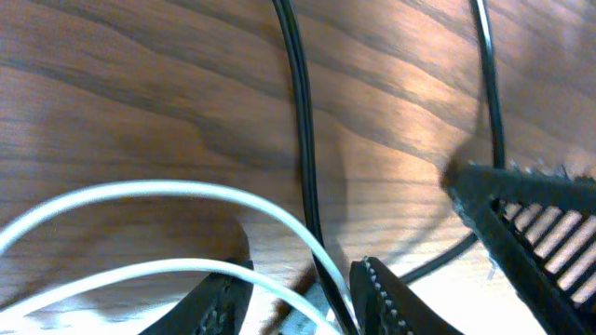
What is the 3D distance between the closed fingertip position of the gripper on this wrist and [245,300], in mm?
19

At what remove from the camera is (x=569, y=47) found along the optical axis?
14.0 cm

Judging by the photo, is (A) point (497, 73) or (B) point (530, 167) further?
(B) point (530, 167)

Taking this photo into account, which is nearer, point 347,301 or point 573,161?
point 347,301

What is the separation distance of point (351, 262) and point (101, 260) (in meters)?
0.082

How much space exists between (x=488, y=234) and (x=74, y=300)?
0.134 meters

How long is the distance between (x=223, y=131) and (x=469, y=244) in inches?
4.97

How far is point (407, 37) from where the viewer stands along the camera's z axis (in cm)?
10.3

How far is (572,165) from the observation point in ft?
0.542

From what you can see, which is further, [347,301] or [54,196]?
[347,301]

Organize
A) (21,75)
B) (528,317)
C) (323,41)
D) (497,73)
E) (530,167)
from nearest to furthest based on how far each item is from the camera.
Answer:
(21,75)
(323,41)
(497,73)
(530,167)
(528,317)

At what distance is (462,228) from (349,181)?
0.229 ft

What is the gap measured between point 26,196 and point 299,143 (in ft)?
0.231

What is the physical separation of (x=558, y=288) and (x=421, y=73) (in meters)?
0.084

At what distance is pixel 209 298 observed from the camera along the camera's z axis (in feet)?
0.231

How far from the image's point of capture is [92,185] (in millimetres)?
75

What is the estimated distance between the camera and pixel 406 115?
0.362 ft

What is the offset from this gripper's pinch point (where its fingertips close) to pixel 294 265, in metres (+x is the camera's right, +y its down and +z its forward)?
(-0.001, 0.000, 0.010)

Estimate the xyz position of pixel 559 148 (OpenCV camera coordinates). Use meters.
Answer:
(0.135, -0.010, 0.156)

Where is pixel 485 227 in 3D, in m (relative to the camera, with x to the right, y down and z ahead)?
(0.069, 0.022, 0.111)

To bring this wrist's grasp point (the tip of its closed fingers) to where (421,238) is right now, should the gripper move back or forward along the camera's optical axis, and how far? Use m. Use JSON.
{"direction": "forward", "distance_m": 0.034}

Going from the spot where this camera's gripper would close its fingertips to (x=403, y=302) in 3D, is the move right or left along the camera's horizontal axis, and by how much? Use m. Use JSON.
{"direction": "right", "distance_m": 0.024}

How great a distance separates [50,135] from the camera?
7.0 centimetres

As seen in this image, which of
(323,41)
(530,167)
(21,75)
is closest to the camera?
(21,75)

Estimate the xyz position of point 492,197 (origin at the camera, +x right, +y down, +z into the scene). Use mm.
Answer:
(71, 11, 111)

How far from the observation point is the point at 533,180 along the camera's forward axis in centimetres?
10.4

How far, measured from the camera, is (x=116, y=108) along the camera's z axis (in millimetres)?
74
